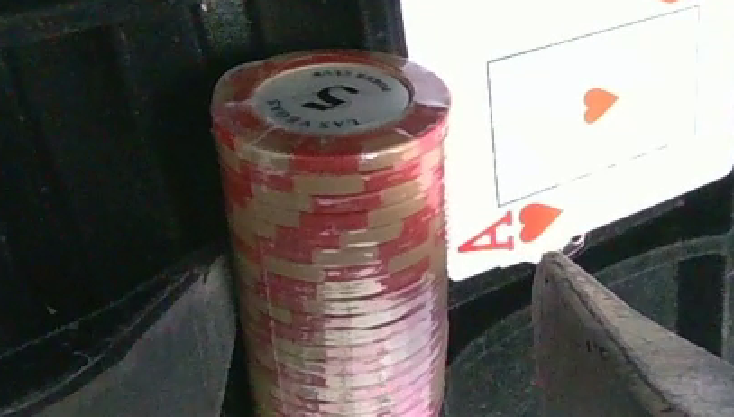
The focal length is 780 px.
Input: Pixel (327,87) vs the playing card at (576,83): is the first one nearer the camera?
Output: Yes
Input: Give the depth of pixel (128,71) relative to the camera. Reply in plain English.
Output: The distance between the lens and pixel (128,71) is 0.135 metres.
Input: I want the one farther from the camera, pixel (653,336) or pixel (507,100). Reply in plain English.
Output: Seen from the camera, of pixel (653,336) and pixel (507,100) the further one is pixel (507,100).
